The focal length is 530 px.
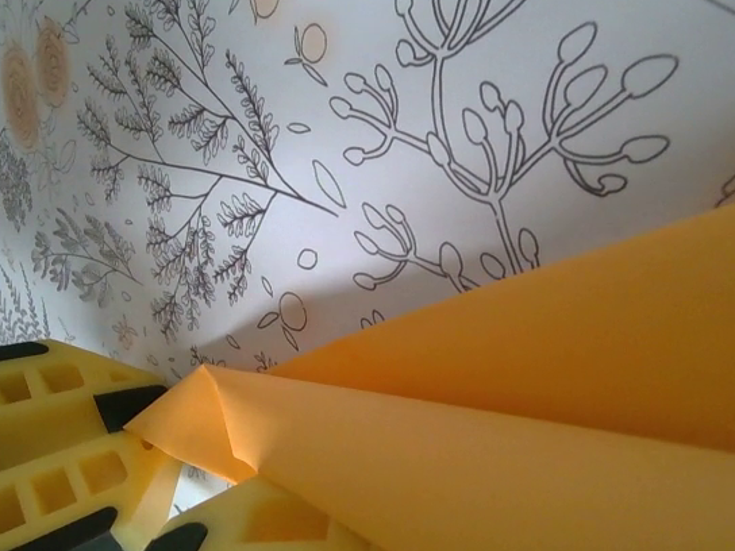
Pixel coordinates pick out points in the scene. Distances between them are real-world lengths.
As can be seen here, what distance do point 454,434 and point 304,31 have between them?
0.075 m

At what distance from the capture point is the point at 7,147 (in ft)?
0.757

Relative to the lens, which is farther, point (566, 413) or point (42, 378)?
point (42, 378)

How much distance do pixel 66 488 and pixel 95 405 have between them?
0.275 ft

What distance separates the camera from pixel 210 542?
0.067 meters

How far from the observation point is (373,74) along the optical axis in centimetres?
8.8

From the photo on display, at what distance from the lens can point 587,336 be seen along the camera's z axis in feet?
0.205

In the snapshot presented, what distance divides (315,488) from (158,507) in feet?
0.319

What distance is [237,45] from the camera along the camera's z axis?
11.0cm

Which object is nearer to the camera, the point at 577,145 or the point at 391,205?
the point at 577,145

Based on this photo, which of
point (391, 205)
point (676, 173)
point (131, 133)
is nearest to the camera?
point (676, 173)

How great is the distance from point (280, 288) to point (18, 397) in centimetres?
9.0

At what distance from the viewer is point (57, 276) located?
8.60 inches

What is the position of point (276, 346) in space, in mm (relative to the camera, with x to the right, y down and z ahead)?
(-21, 16, 123)

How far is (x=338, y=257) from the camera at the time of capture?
103 millimetres

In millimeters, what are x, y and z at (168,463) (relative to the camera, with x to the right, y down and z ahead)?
(-56, 53, 148)

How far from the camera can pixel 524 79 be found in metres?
0.071
